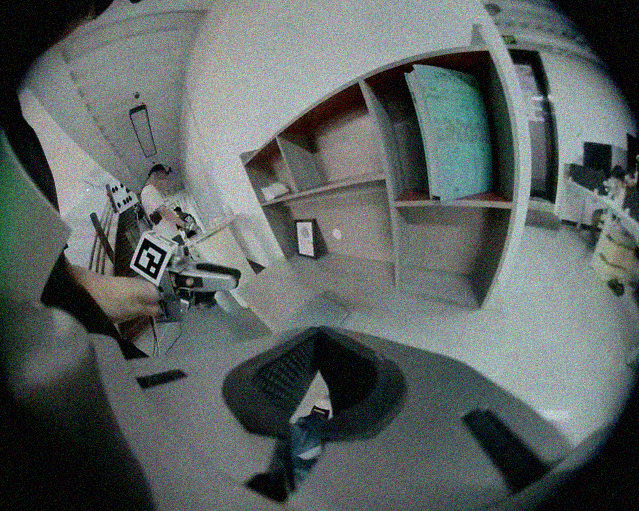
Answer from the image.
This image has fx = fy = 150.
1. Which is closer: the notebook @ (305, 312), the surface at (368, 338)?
That would be the surface at (368, 338).
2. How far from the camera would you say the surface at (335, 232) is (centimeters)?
The camera is 67.3cm from the surface at (335, 232).
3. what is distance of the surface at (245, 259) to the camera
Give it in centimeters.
About 122.8cm.
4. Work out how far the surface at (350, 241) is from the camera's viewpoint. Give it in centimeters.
Approximately 64.4cm.
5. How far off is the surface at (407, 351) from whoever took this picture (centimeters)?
Close to 6.6cm.
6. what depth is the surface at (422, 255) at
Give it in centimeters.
The camera is 45.7cm from the surface at (422, 255).
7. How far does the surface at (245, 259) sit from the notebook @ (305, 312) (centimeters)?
Roughly 97.6cm.
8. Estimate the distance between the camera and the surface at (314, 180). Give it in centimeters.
53.4cm.
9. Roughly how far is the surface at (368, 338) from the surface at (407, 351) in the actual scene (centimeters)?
Straight line: 2.5cm.
